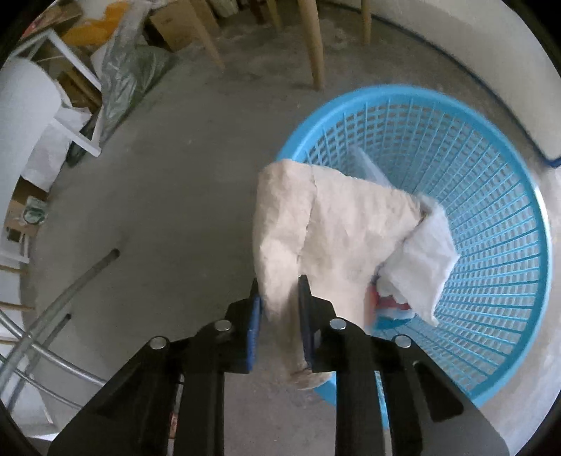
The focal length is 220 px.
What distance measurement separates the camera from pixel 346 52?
44.2cm

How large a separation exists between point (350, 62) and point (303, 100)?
0.215 m

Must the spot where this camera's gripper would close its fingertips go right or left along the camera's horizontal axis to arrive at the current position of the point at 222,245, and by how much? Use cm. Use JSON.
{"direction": "left", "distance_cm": 9.6}

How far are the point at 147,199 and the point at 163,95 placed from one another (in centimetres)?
43.2

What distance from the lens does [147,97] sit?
23.53 inches

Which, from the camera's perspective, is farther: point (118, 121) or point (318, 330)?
point (118, 121)

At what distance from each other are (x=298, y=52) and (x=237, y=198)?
1.665 ft

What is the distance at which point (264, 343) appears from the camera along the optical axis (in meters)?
0.300

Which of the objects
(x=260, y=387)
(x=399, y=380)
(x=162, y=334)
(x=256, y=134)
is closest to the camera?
(x=399, y=380)

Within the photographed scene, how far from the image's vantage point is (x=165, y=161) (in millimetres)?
454

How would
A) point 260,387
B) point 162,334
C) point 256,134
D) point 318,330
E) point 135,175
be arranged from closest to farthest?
point 318,330, point 260,387, point 162,334, point 256,134, point 135,175

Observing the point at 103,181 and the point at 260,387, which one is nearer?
the point at 260,387

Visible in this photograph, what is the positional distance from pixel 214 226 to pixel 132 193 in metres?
0.289

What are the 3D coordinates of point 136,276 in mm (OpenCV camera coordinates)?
(-303, 96, 385)

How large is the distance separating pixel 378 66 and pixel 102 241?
0.886 metres

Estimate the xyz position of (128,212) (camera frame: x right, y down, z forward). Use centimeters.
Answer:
(-37.0, -4.9, 44.3)

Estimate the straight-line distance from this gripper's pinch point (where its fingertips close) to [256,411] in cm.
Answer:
30.1

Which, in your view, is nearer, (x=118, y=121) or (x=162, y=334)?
(x=162, y=334)

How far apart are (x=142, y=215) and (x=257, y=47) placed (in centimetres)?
64.5

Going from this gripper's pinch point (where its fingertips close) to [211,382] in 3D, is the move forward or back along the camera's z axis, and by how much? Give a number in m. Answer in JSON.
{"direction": "back", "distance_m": 0.075}

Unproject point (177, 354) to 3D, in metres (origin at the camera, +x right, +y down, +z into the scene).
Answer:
(-0.041, 0.050, 0.071)

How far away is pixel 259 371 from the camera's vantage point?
0.945 feet

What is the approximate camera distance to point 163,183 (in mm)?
435

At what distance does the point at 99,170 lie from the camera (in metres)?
0.546

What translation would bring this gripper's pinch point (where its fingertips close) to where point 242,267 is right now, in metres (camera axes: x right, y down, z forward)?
(-0.058, 0.020, 0.211)

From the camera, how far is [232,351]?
7.2 centimetres

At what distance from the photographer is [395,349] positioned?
0.207ft
